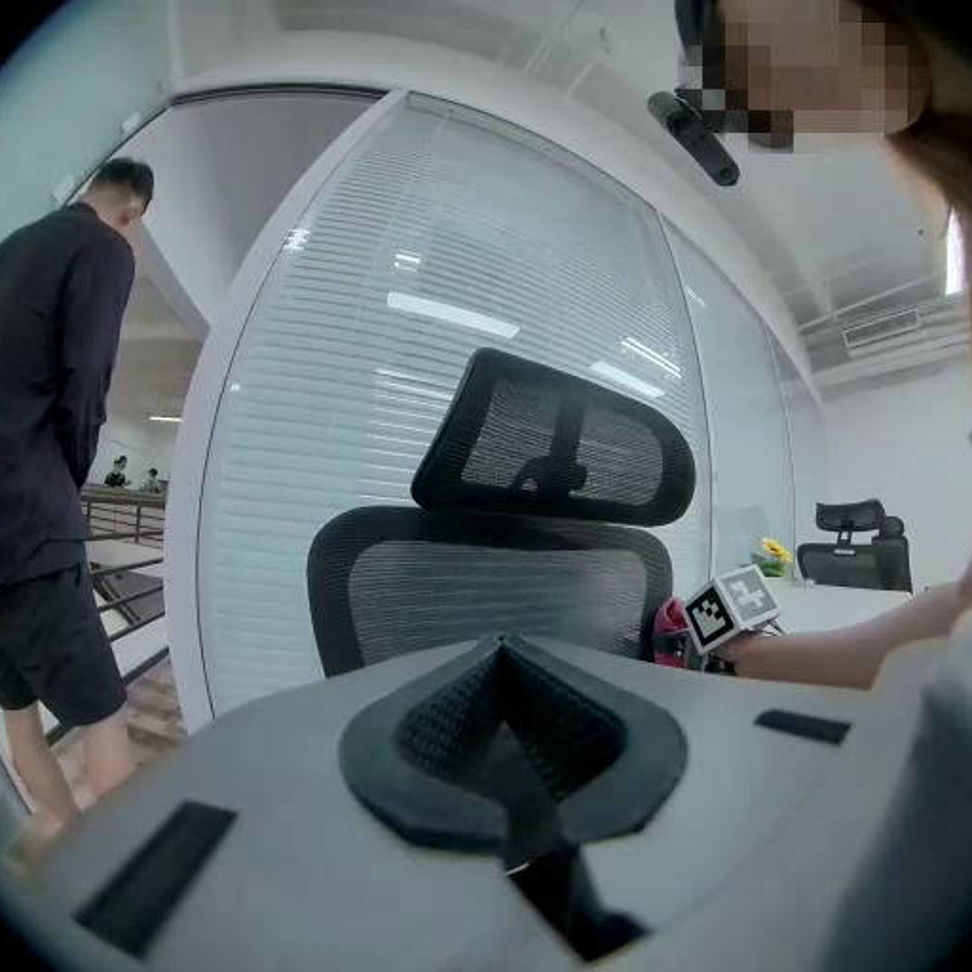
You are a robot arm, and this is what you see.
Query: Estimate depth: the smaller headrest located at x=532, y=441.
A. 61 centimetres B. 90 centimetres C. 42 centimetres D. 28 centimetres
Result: D. 28 centimetres
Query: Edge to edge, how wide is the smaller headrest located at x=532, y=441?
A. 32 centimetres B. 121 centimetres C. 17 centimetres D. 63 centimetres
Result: C. 17 centimetres
